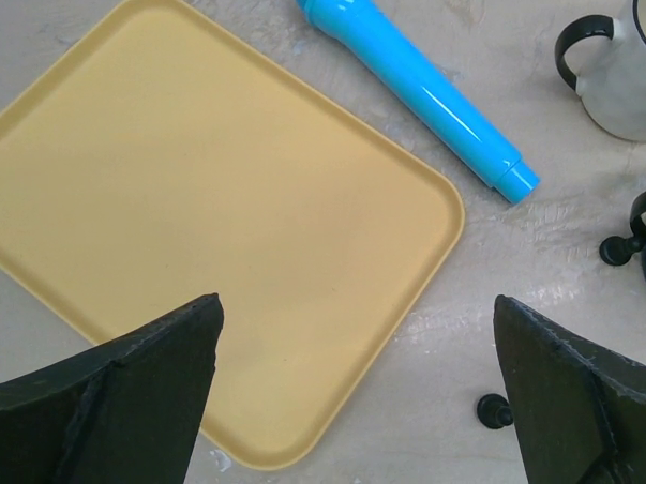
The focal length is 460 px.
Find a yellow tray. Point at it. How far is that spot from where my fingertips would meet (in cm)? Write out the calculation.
Where the fingertips would meet: pixel (357, 306), depth ≈ 14.8 cm
Yellow tray: pixel (171, 179), depth ≈ 32.0 cm
Ahead = object depth - fingertip depth = 32.0 - 14.8 = 17.2 cm
Right of the fingertips ≈ -13.9 cm
Down from the fingertips ≈ -6.0 cm
Total distance = √(ahead² + right² + down²) = √(17.2² + (-13.9)² + (-6.0)²) = 22.9 cm
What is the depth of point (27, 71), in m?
0.340
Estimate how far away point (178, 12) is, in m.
0.354
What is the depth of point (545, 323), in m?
0.113
